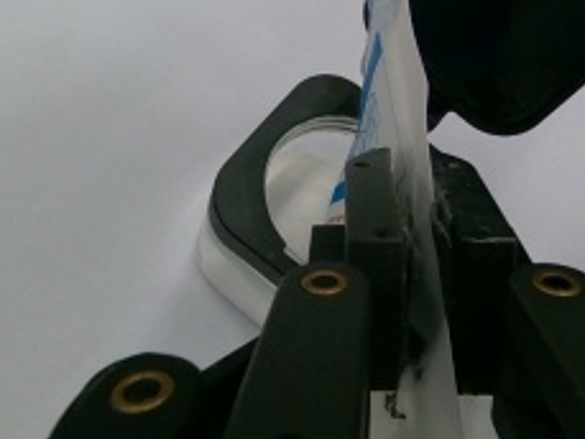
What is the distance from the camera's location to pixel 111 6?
0.910 feet

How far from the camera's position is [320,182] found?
0.20 m

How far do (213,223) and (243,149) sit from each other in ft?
0.08

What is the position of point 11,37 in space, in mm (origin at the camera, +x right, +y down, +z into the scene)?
(-127, -84, 261)

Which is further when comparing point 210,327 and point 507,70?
point 210,327

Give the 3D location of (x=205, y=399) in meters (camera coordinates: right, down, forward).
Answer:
(-0.010, 0.020, 0.065)

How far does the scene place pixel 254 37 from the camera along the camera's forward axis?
29.1 cm

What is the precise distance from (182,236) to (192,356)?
0.05 m

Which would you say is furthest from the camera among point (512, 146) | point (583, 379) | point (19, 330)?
point (512, 146)

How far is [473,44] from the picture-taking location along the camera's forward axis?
0.18 meters

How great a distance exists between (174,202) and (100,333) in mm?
62

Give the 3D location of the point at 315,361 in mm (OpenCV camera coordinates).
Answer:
(3, 15, 61)

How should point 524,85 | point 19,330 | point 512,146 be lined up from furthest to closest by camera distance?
point 512,146 → point 19,330 → point 524,85

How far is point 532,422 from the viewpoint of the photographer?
72 mm

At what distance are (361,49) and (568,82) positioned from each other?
6.13 inches

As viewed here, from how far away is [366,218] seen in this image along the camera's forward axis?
87mm

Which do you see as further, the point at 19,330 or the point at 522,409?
the point at 19,330

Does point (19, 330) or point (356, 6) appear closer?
point (19, 330)

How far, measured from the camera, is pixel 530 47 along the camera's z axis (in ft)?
0.55

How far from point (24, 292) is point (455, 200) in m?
0.19

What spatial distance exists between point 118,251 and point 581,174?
0.26 metres

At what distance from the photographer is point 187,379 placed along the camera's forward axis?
0.208ft

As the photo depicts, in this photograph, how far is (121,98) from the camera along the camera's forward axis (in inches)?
10.40
